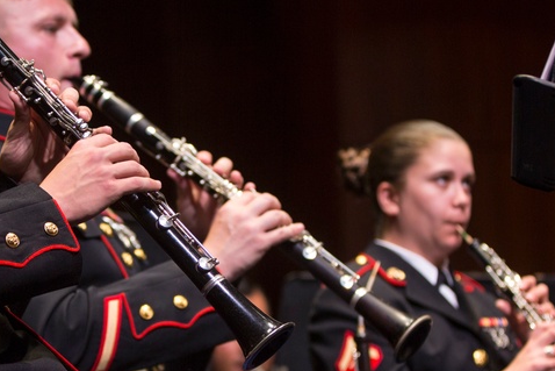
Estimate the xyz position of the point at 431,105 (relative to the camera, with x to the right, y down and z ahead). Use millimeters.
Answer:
(835, -435, 13285)

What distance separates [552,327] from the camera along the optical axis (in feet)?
18.7

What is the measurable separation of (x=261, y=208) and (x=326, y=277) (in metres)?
0.52

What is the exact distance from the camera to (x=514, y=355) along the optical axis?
6486 millimetres

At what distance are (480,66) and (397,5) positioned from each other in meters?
0.57

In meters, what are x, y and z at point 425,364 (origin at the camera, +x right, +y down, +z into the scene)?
(0.36, 0.44, 6.00)

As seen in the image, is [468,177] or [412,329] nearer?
[412,329]

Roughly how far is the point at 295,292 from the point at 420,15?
6232mm

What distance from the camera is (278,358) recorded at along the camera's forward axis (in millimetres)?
7825

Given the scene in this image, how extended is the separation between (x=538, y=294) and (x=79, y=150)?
2.75 metres

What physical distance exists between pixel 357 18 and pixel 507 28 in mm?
894

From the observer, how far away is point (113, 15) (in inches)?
561

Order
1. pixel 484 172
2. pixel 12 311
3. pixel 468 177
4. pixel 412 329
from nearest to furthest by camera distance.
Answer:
pixel 12 311 < pixel 412 329 < pixel 468 177 < pixel 484 172

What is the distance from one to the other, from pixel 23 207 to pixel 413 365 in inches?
110

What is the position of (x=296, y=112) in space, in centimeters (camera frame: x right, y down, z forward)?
(11, -41, 1382)

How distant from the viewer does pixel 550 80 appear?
11.8ft

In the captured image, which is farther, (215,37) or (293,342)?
(215,37)

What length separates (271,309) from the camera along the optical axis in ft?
42.6

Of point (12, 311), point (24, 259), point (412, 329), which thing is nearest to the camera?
point (24, 259)

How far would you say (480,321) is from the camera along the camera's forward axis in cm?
648

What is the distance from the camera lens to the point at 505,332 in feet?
21.5

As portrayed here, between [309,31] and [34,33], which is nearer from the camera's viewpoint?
[34,33]

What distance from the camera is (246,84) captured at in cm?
1423
